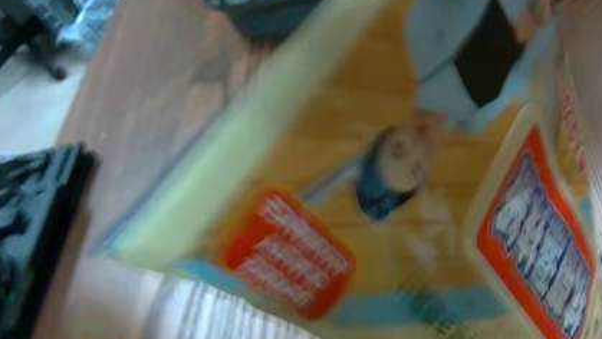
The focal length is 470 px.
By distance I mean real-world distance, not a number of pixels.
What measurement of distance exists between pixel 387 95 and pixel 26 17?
2187mm

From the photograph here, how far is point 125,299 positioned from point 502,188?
0.938 feet

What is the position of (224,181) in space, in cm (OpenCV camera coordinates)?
(-1.3, 0.2, 8.4)

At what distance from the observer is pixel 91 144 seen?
17.91 inches

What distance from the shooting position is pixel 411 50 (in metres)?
0.094

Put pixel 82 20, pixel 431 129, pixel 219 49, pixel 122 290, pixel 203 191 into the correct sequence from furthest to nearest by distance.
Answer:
pixel 82 20 → pixel 219 49 → pixel 122 290 → pixel 431 129 → pixel 203 191

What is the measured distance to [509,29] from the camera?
4.23 inches

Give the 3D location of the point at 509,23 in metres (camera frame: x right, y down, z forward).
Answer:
(0.049, -0.034, 0.107)

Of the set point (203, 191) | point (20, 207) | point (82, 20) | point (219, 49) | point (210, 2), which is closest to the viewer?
point (203, 191)

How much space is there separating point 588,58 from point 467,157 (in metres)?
0.275

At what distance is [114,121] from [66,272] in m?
0.157

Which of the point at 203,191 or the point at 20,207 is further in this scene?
the point at 20,207

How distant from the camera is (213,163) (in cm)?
8.3

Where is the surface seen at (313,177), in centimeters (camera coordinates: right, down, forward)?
(0.3, 0.2, 9.1)

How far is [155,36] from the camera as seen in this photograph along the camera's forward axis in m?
0.533

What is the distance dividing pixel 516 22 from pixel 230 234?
8.3 centimetres

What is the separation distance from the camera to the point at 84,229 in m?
0.390

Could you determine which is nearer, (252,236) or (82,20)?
(252,236)

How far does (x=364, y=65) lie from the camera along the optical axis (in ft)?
0.295

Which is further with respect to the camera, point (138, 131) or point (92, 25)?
point (92, 25)

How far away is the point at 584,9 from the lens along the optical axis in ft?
1.138

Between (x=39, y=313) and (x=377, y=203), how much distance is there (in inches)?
13.29

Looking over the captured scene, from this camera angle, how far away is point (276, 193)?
0.288 feet
